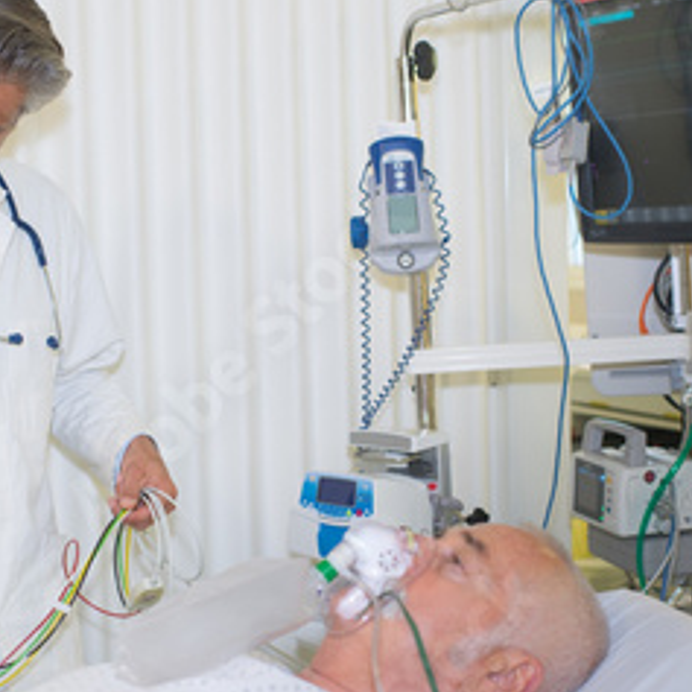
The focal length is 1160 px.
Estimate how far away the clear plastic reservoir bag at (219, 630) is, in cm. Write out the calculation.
Edges: (116, 664), (321, 575)
Physical span ≈ 30.9 cm
Span in pixels = √((321 - 116)² + (664 - 575)²) = 223 px
Distance from the camera = focal length · physical span / span in pixels = 1160 · 30.9 / 223 = 160.7 cm
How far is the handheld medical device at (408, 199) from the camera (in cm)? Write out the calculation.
Edges: (402, 124), (401, 275)
Physical span ≈ 29.1 cm
Span in pixels = √((402 - 401)² + (275 - 124)²) = 151 px
Distance from the camera = focal length · physical span / span in pixels = 1160 · 29.1 / 151 = 223.5 cm
